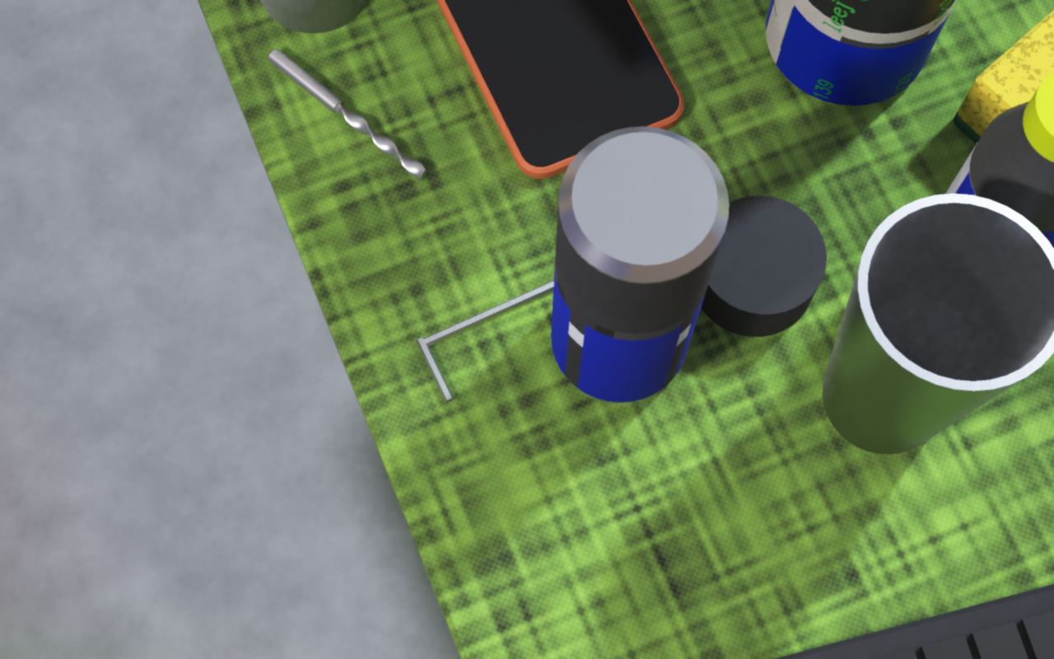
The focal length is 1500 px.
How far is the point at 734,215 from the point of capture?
0.58 meters

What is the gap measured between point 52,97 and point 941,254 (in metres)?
1.03

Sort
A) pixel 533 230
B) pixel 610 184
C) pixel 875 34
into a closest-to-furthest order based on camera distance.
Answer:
1. pixel 610 184
2. pixel 875 34
3. pixel 533 230

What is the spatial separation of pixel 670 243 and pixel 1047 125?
0.13 metres

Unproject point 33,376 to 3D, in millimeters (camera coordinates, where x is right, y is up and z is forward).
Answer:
(-417, -40, 1270)

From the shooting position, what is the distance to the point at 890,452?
0.57 metres

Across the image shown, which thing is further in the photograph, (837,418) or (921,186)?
(921,186)

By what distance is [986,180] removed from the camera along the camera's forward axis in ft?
1.70

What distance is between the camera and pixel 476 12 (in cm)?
63.0

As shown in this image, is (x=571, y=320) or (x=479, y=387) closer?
(x=571, y=320)

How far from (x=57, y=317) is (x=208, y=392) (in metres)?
0.15

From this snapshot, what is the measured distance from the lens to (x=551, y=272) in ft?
1.97

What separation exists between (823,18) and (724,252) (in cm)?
9.6

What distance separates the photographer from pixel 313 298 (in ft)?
4.25

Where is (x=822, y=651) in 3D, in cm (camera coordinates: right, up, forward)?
(10.5, -11.5, 53.5)

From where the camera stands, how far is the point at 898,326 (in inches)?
22.47

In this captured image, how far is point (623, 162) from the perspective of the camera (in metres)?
0.47
